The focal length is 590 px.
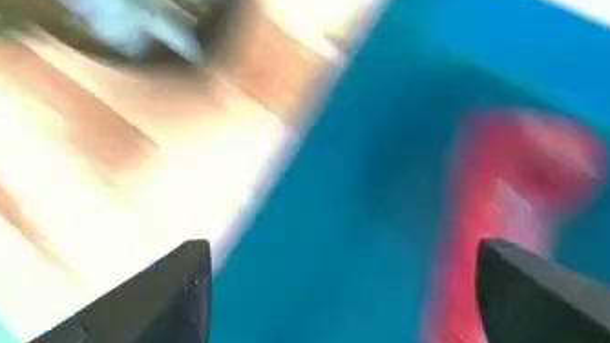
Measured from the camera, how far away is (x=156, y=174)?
0.989ft

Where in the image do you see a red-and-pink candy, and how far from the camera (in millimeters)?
[475, 214], 229 millimeters

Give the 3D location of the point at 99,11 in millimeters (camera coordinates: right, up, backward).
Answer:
(-77, 60, -219)

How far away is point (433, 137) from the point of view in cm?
25.6

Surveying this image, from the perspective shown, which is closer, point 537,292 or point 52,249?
point 537,292

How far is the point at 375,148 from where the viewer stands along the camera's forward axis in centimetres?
25.9

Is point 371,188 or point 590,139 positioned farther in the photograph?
point 371,188

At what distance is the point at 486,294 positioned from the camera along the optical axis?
0.335ft

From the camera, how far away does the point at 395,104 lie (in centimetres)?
25.5

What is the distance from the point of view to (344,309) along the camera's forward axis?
25.4 centimetres

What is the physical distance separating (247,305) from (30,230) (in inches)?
6.10

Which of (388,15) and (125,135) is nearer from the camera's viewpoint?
(388,15)

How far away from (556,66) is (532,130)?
2.5 cm

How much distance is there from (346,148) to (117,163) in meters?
0.14

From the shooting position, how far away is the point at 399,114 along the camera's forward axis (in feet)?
0.85

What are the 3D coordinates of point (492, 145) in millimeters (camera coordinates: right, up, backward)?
(73, 10, -232)

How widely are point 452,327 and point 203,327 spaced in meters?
0.15

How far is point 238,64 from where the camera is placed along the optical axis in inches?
11.75
